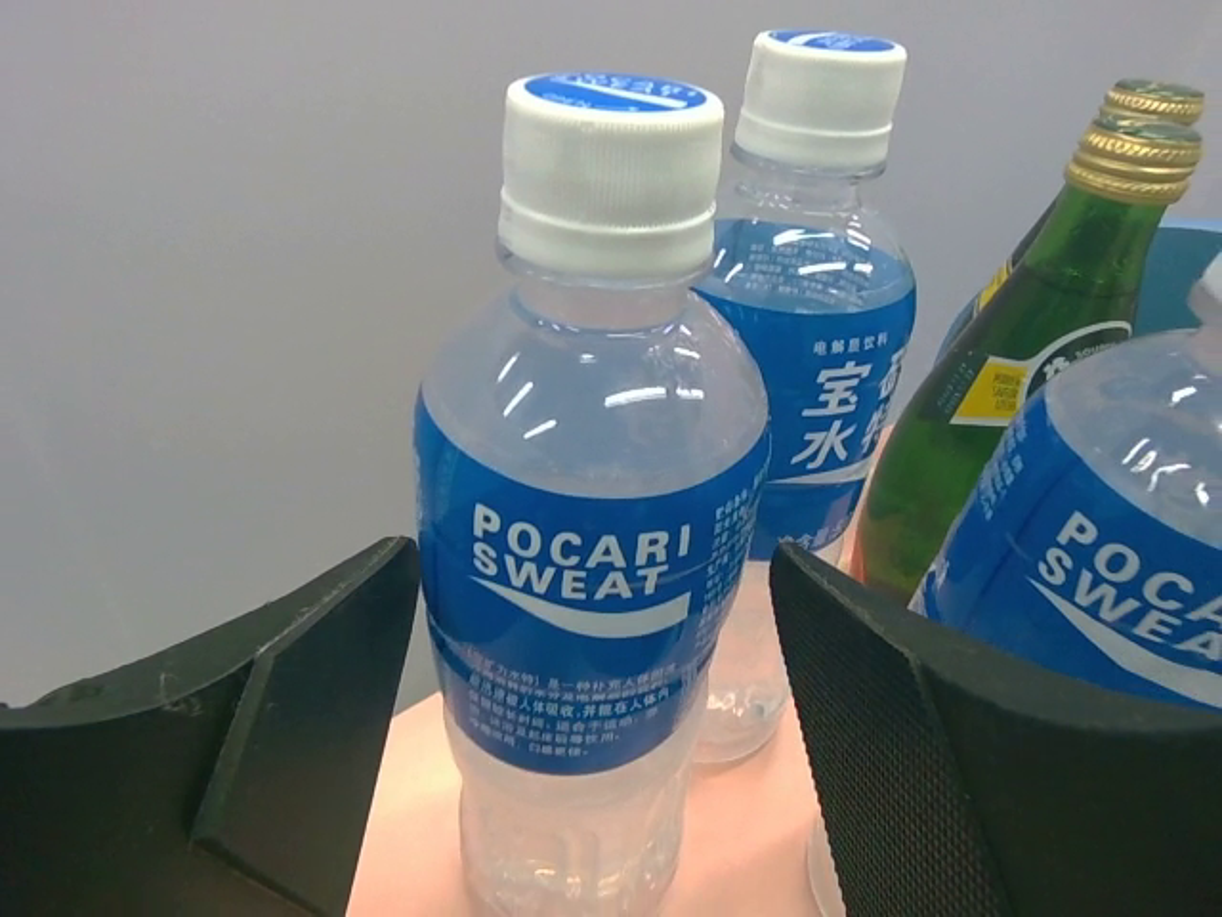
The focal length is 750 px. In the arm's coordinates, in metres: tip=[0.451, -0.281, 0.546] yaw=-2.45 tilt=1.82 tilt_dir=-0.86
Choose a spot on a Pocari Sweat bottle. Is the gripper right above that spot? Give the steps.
Pocari Sweat bottle: at (592, 419)
Spot straight below the gripper: (589, 556)
Gap right in the picture ≈ -0.003 m
Gap up in the picture ≈ -0.017 m, ignoring height (the point only appears above the landing spot because of the viewpoint)
Picture right, in the arm's axes = (cos(yaw), sin(yaw)) = (cos(-2.45), sin(-2.45)) = (-0.770, -0.638)
Picture up, in the arm's axes = (-sin(yaw), cos(yaw)) = (0.638, -0.770)
Move = gap right × picture right + gap up × picture up = -0.003 × (-0.770, -0.638) + (-0.017) × (0.638, -0.770) = (-0.009, 0.015) m
Target = tip + move = (0.451, -0.281) + (-0.009, 0.015) = (0.442, -0.266) m
Distance to move = √((-0.009)² + 0.015²) = 0.017 m
Lined up (within 0.02 m)? 0.017 < 0.02, so yes
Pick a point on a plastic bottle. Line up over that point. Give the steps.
Plastic bottle: at (1079, 558)
Spot straight below the gripper: (589, 556)
Gap right in the picture ≈ 0.073 m
Gap up in the picture ≈ -0.027 m
Picture right, in the arm's axes = (cos(yaw), sin(yaw)) = (cos(-2.45), sin(-2.45)) = (-0.770, -0.638)
Picture up, in the arm's axes = (-sin(yaw), cos(yaw)) = (0.638, -0.770)
Move = gap right × picture right + gap up × picture up = 0.073 × (-0.770, -0.638) + (-0.027) × (0.638, -0.770) = (-0.073, -0.026) m
Target = tip + move = (0.451, -0.281) + (-0.073, -0.026) = (0.378, -0.307) m
Distance to move = √((-0.073)² + (-0.026)²) = 0.077 m
Lined up before moving (within 0.02 m)? 0.077 ≥ 0.02, so no
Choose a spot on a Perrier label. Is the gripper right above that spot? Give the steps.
Perrier label: at (1066, 304)
Spot straight below the gripper: (589, 556)
Gap right in the picture ≈ 0.132 m
Gap up in the picture ≈ 0.088 m
Picture right, in the arm's axes = (cos(yaw), sin(yaw)) = (cos(-2.45), sin(-2.45)) = (-0.770, -0.638)
Picture up, in the arm's axes = (-sin(yaw), cos(yaw)) = (0.638, -0.770)
Move = gap right × picture right + gap up × picture up = 0.132 × (-0.770, -0.638) + 0.088 × (0.638, -0.770) = (-0.045, -0.152) m
Target = tip + move = (0.451, -0.281) + (-0.045, -0.152) = (0.406, -0.433) m
Distance to move = √((-0.045)² + (-0.152)²) = 0.159 m
Lined up (within 0.02 m)? 0.159 ≥ 0.02, so no
